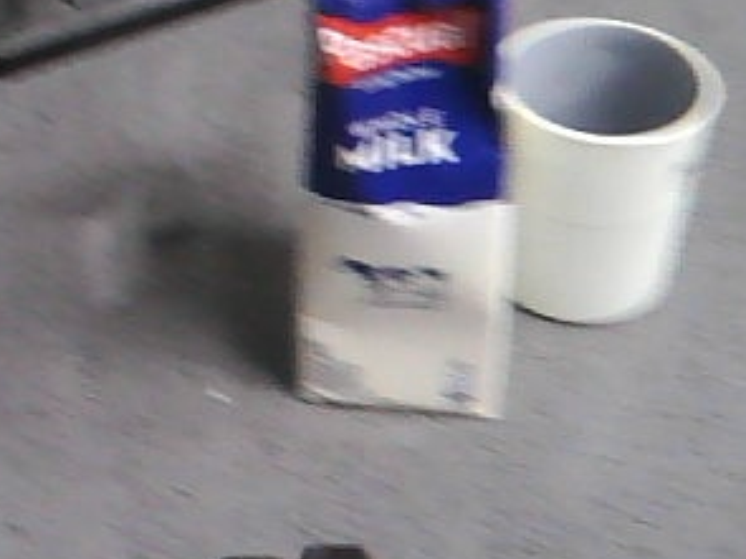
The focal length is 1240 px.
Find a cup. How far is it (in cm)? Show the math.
Location: (608, 102)
Opposite edges: (610, 21), (610, 322)
Size in the image = 322 - 21 = 301 px
Physical size ≈ 12.1 cm
Distance = focal length * physical size / size in the image = 1240 * 12.1 / 301 = 49.8 cm
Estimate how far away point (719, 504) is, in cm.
43.6
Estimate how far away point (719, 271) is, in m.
0.513
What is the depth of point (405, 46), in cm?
37.4
